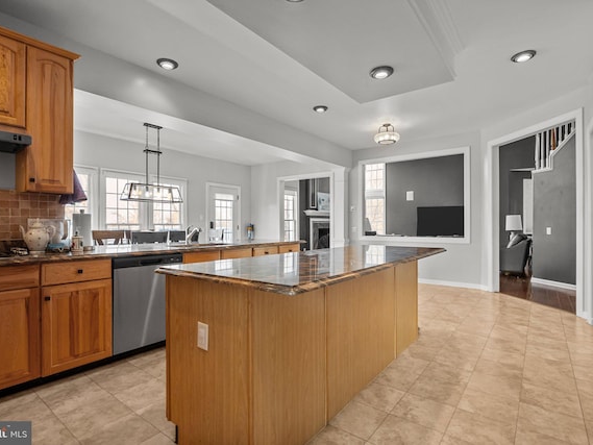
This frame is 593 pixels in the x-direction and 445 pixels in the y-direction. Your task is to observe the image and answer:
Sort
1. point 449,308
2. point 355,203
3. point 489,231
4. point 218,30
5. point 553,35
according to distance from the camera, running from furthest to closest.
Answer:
point 355,203
point 489,231
point 449,308
point 553,35
point 218,30

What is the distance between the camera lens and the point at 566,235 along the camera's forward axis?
18.5ft

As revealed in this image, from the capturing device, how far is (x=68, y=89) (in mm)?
2519

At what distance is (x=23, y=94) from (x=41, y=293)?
137 cm

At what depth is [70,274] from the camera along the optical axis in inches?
93.6

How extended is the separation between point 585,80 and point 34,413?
5498 mm

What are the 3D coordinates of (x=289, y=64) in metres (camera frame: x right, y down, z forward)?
(-0.07, -1.42, 3.02)

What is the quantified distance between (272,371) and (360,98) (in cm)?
269

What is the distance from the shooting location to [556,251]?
19.0ft

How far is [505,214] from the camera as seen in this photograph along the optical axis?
25.8 feet

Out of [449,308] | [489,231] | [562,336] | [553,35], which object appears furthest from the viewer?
[489,231]

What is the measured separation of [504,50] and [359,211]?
12.7 ft

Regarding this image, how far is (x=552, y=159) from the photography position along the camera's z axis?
237 inches

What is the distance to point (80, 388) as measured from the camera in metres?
2.25

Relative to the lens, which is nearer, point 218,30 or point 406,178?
point 218,30

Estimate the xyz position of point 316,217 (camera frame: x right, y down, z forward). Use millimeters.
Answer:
(557, -146, 9483)

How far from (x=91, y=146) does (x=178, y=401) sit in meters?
4.99

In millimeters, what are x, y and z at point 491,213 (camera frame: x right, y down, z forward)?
(2948, -142, 5126)

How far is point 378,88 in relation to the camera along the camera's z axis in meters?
3.05

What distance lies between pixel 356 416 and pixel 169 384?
1.05 m

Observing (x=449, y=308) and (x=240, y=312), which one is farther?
(x=449, y=308)

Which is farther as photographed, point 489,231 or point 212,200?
point 212,200

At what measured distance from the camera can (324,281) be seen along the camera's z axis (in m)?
1.35
